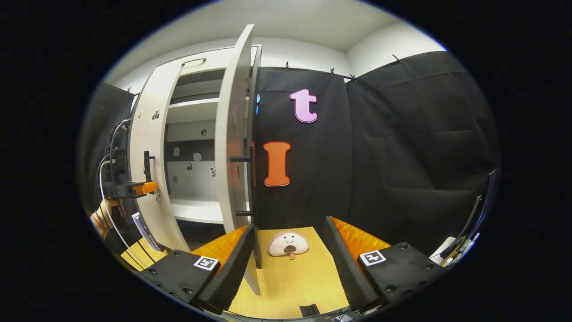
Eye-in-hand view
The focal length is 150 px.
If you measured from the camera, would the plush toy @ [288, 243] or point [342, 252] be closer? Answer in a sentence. In the depth comparison of the plush toy @ [288, 243] and point [342, 252], the closer one is point [342, 252].
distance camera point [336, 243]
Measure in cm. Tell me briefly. The photo places point [336, 243] at a depth of 9.6 centimeters.
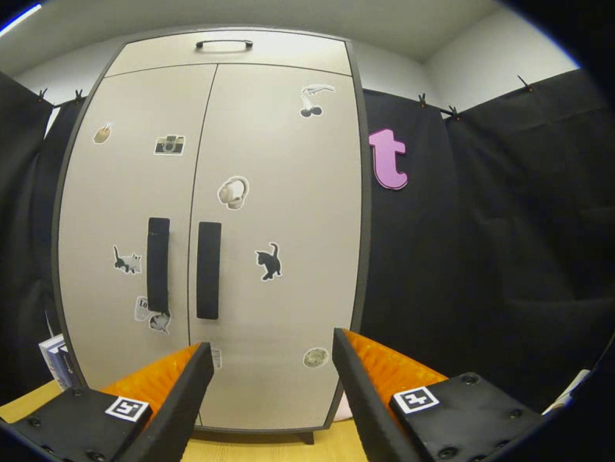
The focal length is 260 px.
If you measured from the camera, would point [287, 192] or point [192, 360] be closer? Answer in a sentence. In the depth comparison of point [287, 192] and point [192, 360], the closer one is point [192, 360].
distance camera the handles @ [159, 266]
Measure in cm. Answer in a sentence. The photo places the handles @ [159, 266] at a depth of 29.0 centimeters.
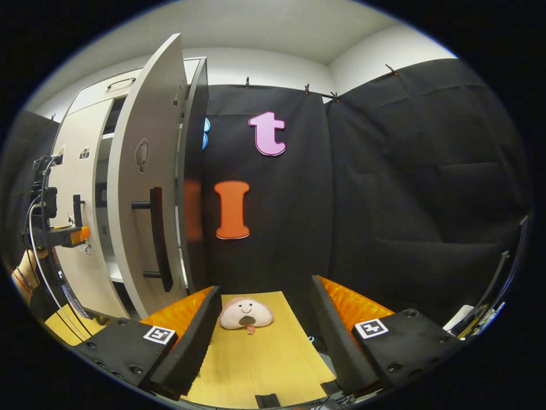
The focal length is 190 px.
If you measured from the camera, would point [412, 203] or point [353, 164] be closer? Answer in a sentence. In the depth comparison of point [412, 203] and point [353, 164], the closer one is point [412, 203].
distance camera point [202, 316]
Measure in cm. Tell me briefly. The photo places point [202, 316] at a depth of 8.8 centimeters.
